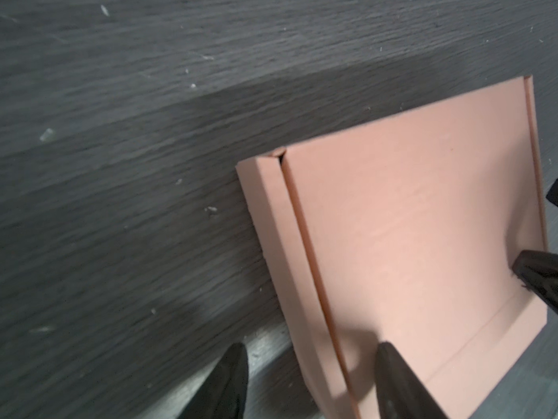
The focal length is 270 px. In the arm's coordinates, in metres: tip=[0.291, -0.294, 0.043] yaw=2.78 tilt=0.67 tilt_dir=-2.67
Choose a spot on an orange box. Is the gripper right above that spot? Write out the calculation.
Orange box: pixel (395, 209)
Where the gripper would land: (306, 361)
Offset right in the picture ≈ 0.029 m
Offset up in the picture ≈ 0.051 m
Picture right, in the arm's axes = (cos(yaw), sin(yaw)) = (cos(2.78), sin(2.78)) = (-0.935, 0.354)
Picture up, in the arm's axes = (-sin(yaw), cos(yaw)) = (-0.354, -0.935)
Move = offset right × picture right + offset up × picture up = 0.029 × (-0.935, 0.354) + 0.051 × (-0.354, -0.935) = (-0.045, -0.037) m
New position = tip + move = (0.291, -0.294) + (-0.045, -0.037) = (0.246, -0.331) m
Distance to move = √((-0.045)² + (-0.037)²) = 0.058 m
Lined up (within 0.02 m)? 0.058 ≥ 0.02, so no
